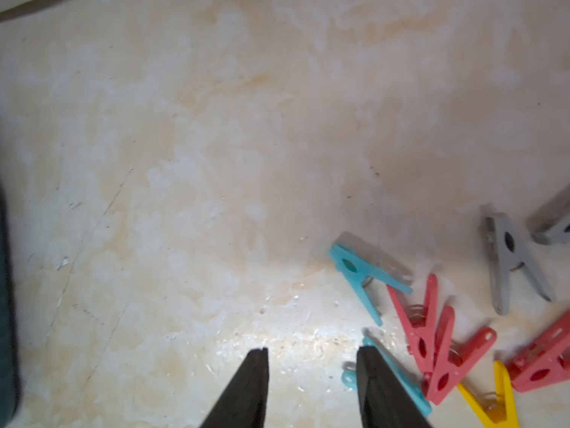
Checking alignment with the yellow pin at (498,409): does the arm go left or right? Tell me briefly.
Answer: Looks like right.
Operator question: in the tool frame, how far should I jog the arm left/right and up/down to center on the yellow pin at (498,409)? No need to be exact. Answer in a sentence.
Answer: Move the gripper 113 mm to the right and 79 mm down.
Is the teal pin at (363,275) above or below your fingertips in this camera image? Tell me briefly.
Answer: In the camera image, the teal pin at (363,275) is above the fingertips.
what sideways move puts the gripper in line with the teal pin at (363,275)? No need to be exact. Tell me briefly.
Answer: From here, 29 mm to the right.
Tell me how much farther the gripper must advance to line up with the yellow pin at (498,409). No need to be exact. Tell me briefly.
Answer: About 32 mm.
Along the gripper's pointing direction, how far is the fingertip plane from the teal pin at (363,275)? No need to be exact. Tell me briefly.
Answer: Looks like 70 mm.
